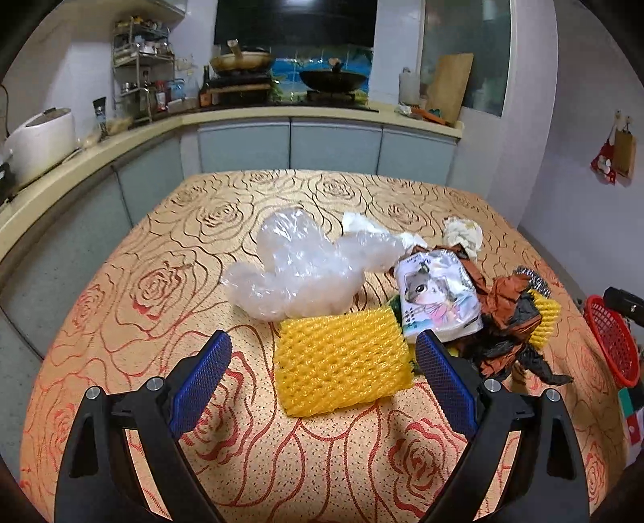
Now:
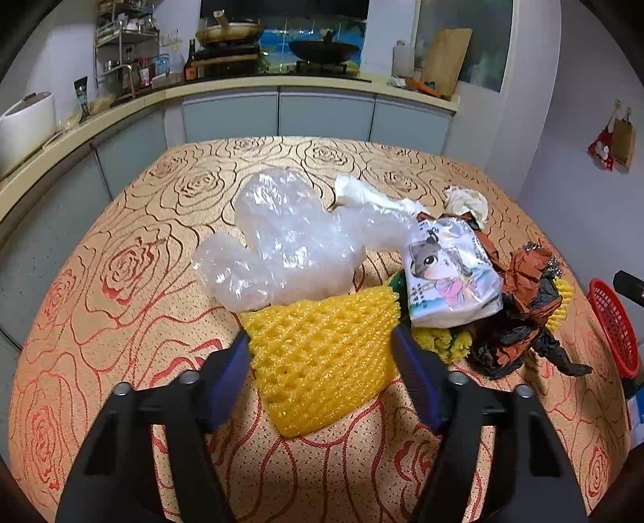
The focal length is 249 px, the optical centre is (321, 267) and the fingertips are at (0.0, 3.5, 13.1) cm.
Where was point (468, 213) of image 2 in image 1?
[458, 245]
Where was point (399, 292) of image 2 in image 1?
[395, 314]
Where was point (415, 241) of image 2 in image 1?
[408, 272]
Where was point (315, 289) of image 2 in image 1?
[323, 308]
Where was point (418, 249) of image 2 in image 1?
[411, 278]
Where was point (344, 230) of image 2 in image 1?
[348, 258]
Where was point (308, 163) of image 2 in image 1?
[318, 197]
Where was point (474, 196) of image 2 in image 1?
[469, 227]
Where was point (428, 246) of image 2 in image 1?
[419, 276]
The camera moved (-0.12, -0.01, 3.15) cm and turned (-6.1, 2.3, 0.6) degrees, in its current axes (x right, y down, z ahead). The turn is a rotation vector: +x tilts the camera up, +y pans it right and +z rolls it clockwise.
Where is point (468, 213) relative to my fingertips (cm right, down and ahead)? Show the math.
In image 1: (458, 245)
Lens distortion: too large to triangulate
Estimated depth ≈ 17.0 cm
Right of the camera ≈ 11.7 cm
Down from the camera ≈ -4.3 cm
From the fingertips = (right, down, depth) - fingertips = (11.7, -4.3, 17.0) - (0.0, 3.5, 13.1) = (11.7, -7.8, 3.9) cm
Between the fingers? no
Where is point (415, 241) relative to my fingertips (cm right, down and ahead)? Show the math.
In image 1: (408, 272)
Lens distortion: small
Without the rotation = (408, 272) rotated by (6.1, -2.3, -0.6) degrees = (397, 245)
Parallax in x = 397 - 415 = -18 px
Pixels from centre = 397 - 321 = 76 px
Depth = (focal length * move right - pixels from centre * move ahead) / parallax = (249 * (-0.12) - 76 * 3.15) / (-18) = (-29.88 - 239.4) / (-18) = -269.28 / (-18) = 15.0 cm
Right of the camera ≈ 5.9 cm
Down from the camera ≈ -1.6 cm
From the fingertips = (right, down, depth) - fingertips = (5.9, -1.6, 15.0) - (0.0, 3.5, 13.1) = (5.9, -5.1, 1.9) cm
Between the fingers? no
